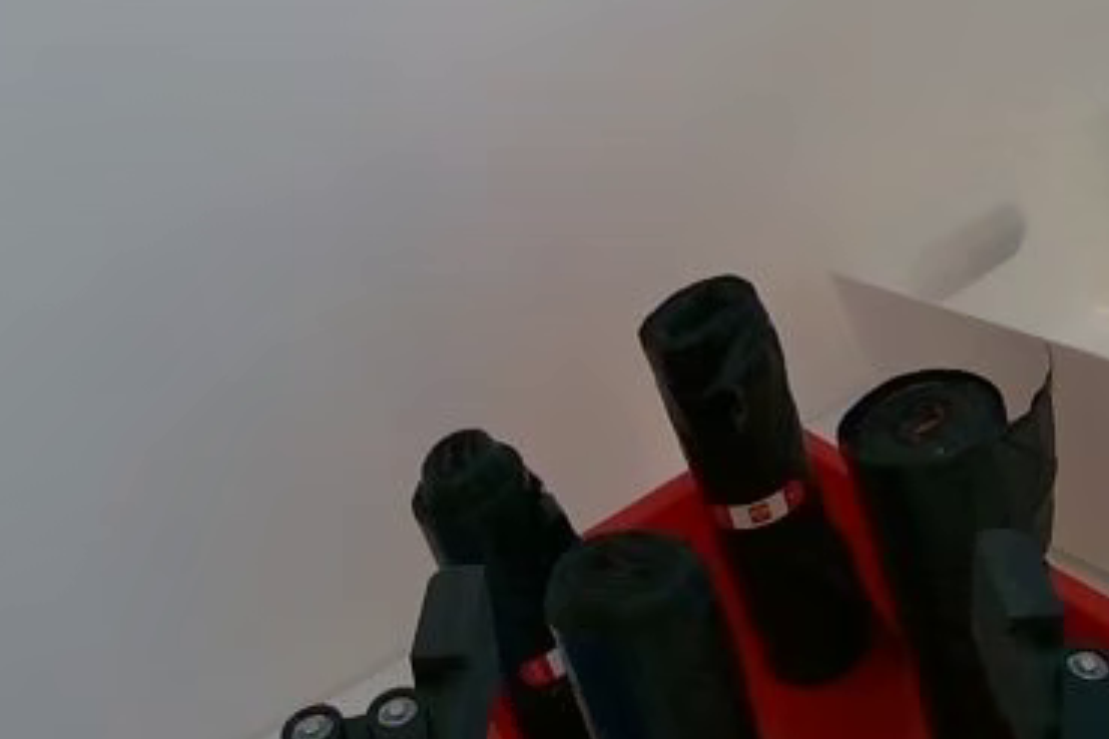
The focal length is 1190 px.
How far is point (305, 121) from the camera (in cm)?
48.0
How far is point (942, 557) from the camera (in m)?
0.30
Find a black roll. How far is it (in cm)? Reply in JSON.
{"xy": [710, 343], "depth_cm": 39.2}
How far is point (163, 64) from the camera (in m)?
0.45
